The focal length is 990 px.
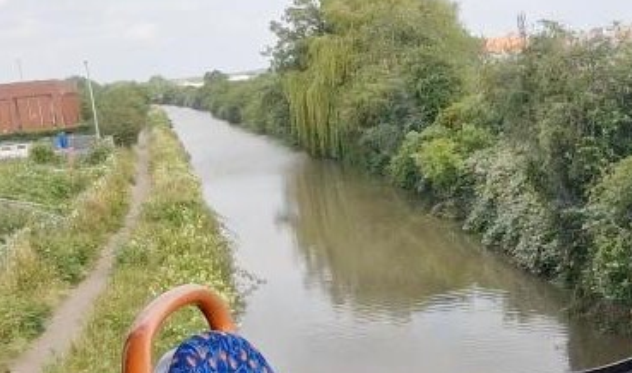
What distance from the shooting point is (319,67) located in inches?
85.5

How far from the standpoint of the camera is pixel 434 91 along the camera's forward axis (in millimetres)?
2175

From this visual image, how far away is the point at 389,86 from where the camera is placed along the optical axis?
7.15 ft

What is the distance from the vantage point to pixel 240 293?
2299mm

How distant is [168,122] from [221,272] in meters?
0.37

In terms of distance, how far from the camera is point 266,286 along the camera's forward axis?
7.53ft

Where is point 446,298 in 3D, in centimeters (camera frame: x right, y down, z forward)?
(30, 26, 229)

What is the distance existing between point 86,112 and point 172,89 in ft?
0.64

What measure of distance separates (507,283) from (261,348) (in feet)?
1.93

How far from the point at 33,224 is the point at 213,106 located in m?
0.49

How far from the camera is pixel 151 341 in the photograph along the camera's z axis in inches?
59.8

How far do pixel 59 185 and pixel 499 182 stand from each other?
99 cm

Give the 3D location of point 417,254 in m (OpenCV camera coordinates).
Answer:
(0.23, 0.15, 2.28)

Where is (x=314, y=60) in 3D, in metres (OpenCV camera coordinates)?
(0.00, -0.28, 2.17)

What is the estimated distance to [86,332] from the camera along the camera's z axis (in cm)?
231

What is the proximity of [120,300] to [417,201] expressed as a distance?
72 cm

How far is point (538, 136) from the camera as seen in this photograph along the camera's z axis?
2198mm

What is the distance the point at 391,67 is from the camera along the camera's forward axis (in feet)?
7.14
